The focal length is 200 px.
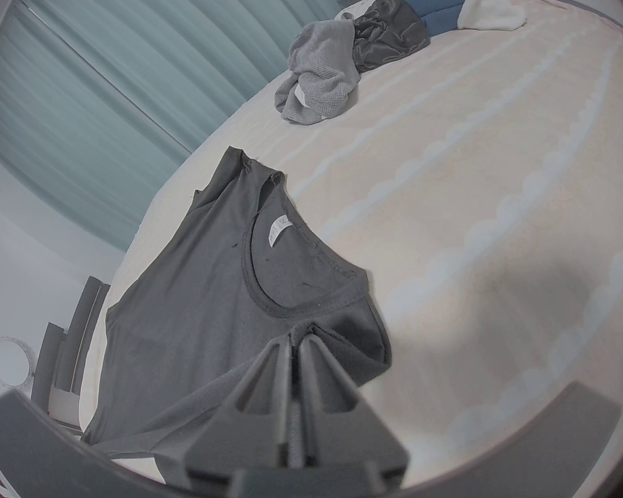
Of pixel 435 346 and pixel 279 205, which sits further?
pixel 279 205

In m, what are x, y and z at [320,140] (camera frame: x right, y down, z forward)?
(0.014, -0.139, 0.241)

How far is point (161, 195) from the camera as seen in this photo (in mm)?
939

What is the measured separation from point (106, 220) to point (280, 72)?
2233mm

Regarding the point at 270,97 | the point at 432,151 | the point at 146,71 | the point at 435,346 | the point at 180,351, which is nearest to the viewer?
the point at 435,346

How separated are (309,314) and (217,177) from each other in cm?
28.1

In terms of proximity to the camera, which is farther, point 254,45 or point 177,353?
point 254,45

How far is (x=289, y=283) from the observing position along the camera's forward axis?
15.6cm

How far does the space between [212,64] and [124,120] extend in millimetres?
792

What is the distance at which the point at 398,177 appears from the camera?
0.15m

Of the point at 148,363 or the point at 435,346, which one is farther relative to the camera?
the point at 148,363

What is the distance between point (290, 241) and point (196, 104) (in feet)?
4.91

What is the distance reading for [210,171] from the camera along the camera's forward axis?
48.4cm

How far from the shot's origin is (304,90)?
245mm

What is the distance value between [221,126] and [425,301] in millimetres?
1231

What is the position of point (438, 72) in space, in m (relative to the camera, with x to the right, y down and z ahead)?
(0.172, -0.221, 0.183)

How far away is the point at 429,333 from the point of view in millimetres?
97

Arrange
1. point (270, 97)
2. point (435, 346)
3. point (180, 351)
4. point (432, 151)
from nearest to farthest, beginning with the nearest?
point (435, 346), point (432, 151), point (180, 351), point (270, 97)

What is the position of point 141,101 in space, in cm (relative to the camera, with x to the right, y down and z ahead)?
(-115.0, -100.5, 88.0)

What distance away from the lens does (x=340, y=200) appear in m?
0.17

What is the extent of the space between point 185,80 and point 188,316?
150.9 cm

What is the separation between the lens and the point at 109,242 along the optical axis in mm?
1727

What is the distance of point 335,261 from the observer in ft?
0.47
